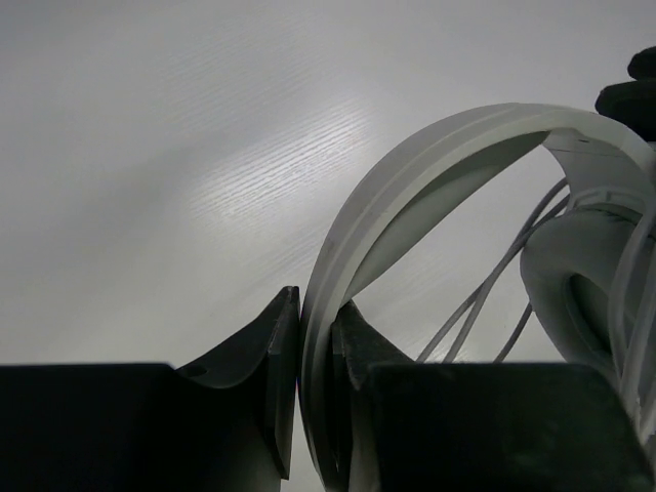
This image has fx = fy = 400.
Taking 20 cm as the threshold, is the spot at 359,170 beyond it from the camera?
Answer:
yes
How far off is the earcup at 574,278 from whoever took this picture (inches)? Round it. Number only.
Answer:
7
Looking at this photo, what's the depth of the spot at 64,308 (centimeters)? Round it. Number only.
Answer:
31
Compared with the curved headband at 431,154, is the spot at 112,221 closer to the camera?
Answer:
no
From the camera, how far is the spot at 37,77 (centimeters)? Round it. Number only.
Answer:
33
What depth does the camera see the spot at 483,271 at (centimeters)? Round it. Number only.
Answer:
41
